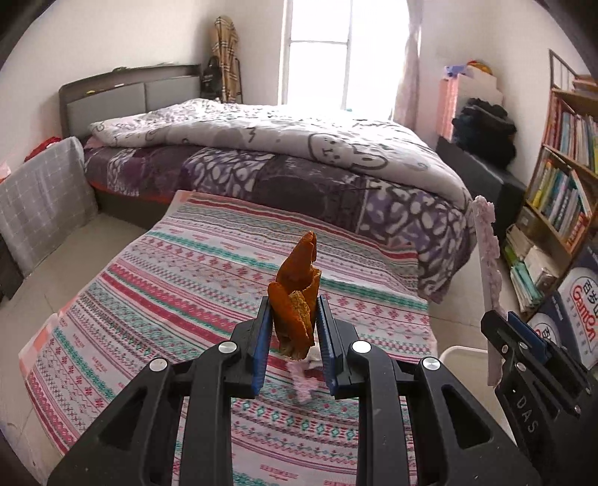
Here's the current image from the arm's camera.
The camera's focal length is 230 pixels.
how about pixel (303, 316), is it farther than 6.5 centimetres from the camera yep
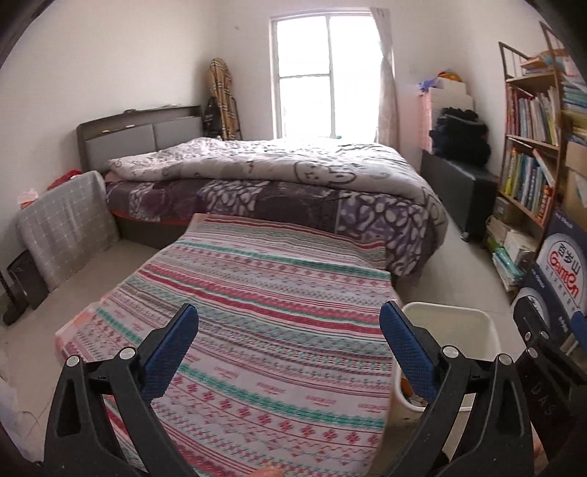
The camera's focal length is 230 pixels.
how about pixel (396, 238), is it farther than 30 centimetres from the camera yep
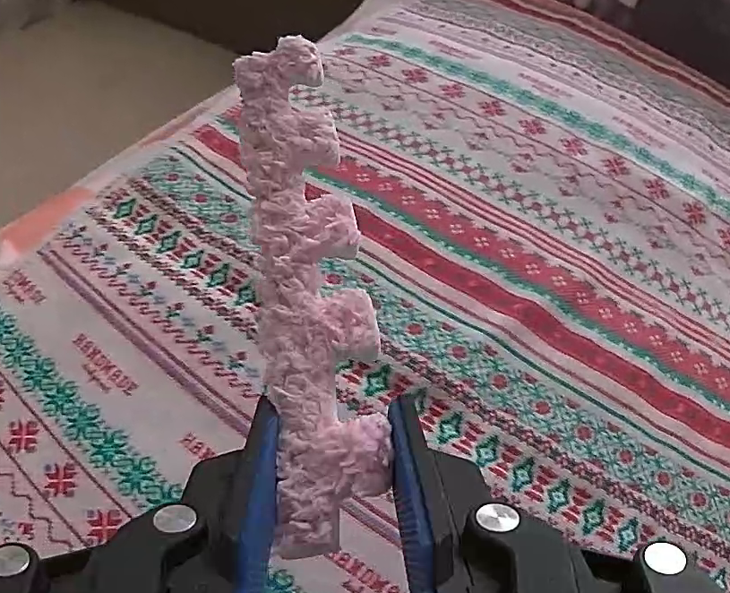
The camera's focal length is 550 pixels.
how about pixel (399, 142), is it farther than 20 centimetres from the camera yep
